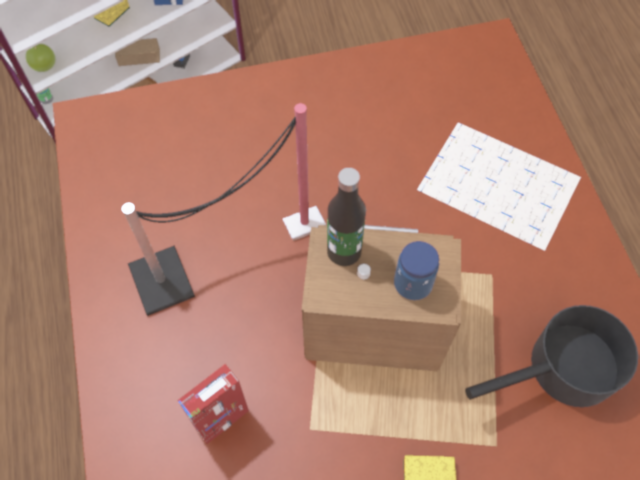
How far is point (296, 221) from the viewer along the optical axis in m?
1.522

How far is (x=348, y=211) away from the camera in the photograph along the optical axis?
3.537ft

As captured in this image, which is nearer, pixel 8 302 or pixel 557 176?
pixel 557 176

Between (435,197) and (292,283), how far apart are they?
37.0 centimetres

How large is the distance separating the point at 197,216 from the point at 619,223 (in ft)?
4.635

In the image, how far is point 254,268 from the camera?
4.878ft

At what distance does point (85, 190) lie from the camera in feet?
5.170

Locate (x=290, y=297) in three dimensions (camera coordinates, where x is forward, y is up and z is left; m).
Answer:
(1.456, -0.116, 0.060)

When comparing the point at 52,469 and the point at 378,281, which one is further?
the point at 52,469

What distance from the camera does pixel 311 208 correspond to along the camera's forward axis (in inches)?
60.52

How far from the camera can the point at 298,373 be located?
4.532 ft

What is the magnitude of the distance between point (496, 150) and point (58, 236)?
138.2 cm

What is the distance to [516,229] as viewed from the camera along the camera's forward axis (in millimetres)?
1530

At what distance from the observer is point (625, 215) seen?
7.514ft

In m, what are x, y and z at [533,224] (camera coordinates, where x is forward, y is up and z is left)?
(1.536, 0.033, -0.455)

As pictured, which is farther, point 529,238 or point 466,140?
point 466,140

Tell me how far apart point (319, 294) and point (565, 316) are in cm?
50.7
